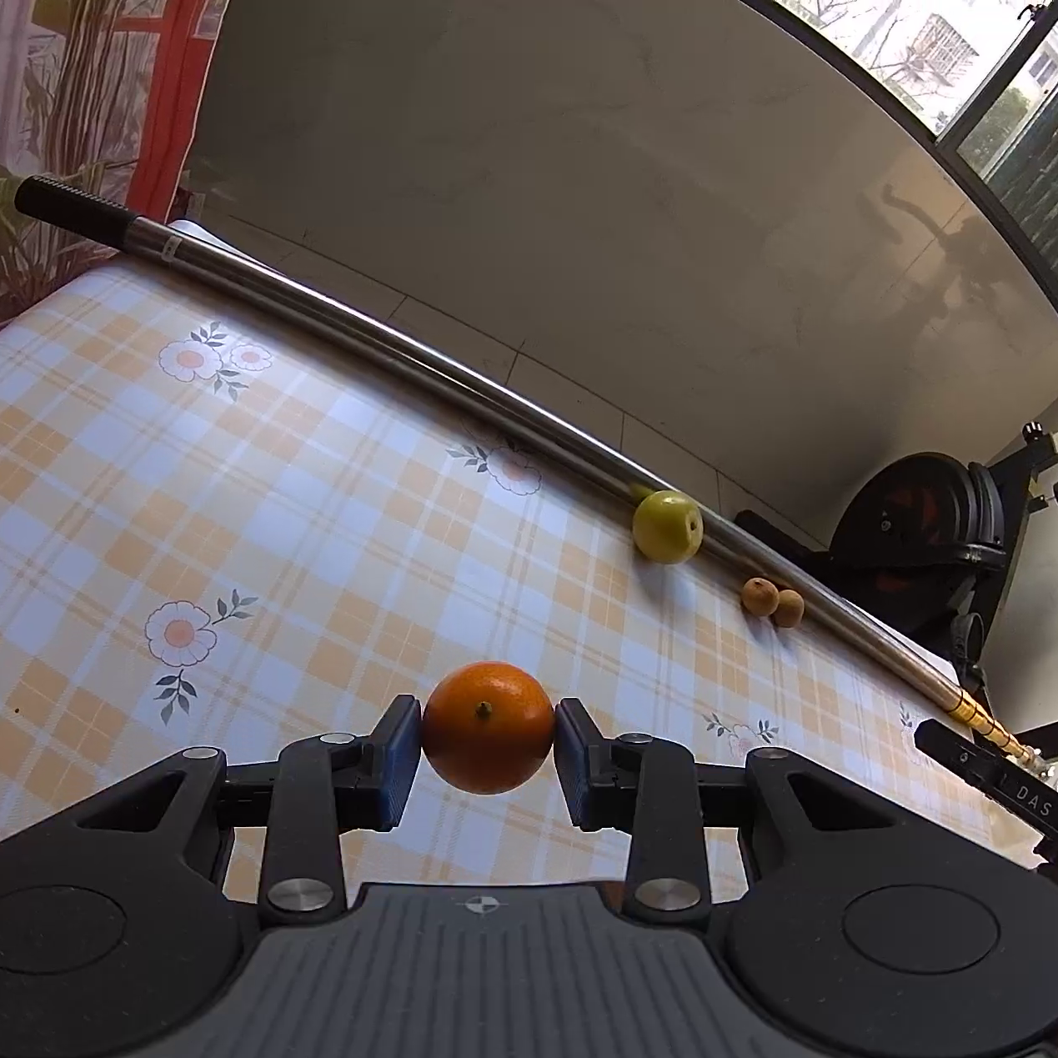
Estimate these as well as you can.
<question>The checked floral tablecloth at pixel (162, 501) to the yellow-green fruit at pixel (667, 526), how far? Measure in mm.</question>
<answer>291 mm</answer>
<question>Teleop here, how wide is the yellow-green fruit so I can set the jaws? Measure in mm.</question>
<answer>48 mm</answer>
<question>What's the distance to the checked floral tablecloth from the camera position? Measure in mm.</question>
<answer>268 mm</answer>
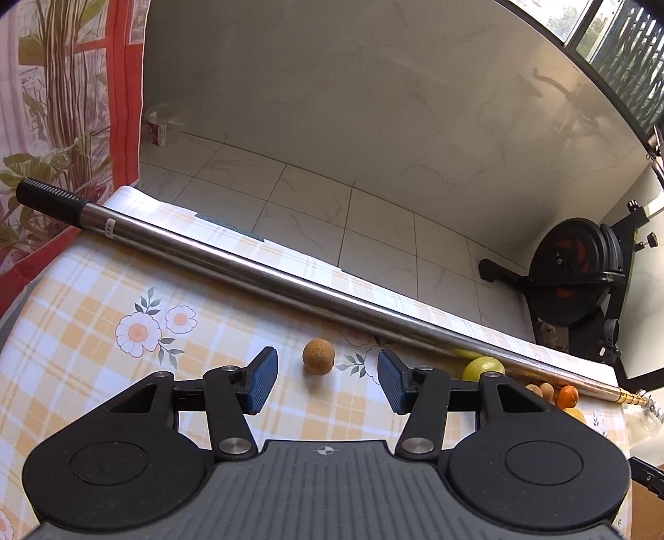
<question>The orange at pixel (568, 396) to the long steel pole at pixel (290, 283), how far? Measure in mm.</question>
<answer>382 mm</answer>
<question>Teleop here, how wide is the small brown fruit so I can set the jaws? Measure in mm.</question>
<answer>25 mm</answer>
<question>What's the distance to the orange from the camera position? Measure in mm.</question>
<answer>296 mm</answer>
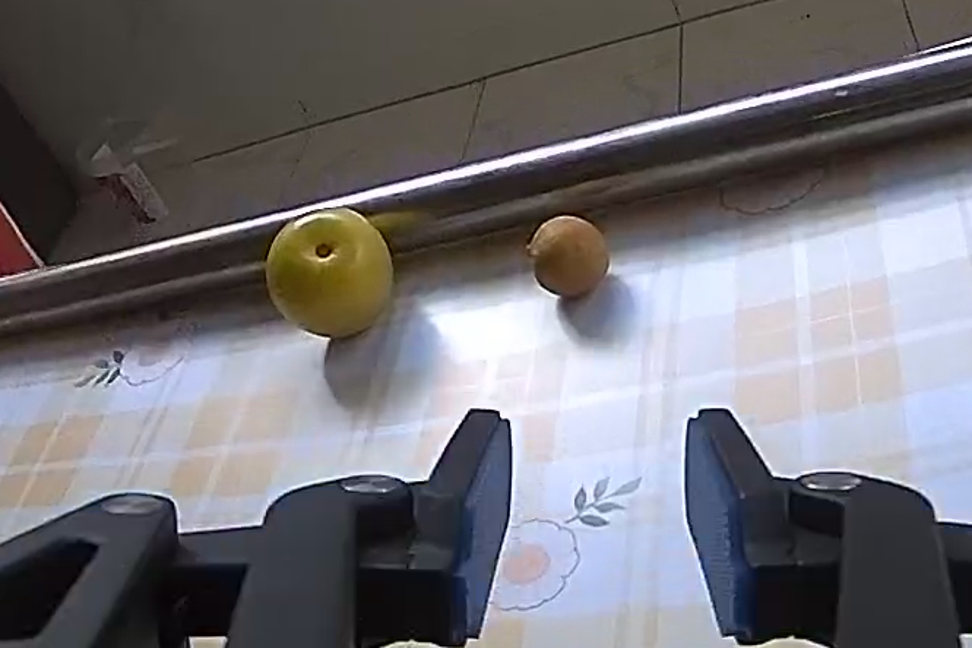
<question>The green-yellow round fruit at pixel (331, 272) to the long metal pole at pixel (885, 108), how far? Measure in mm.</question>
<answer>201 mm</answer>
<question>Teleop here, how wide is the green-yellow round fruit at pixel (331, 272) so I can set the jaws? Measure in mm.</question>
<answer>48 mm</answer>
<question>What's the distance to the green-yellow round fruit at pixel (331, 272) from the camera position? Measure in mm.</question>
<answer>378 mm</answer>
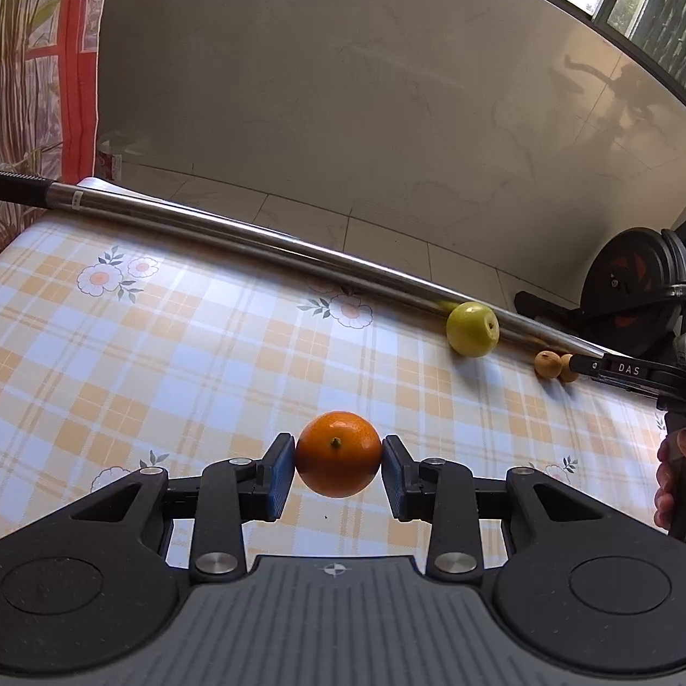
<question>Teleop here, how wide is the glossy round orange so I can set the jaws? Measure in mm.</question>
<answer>28 mm</answer>
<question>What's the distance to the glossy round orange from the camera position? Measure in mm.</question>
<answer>127 mm</answer>
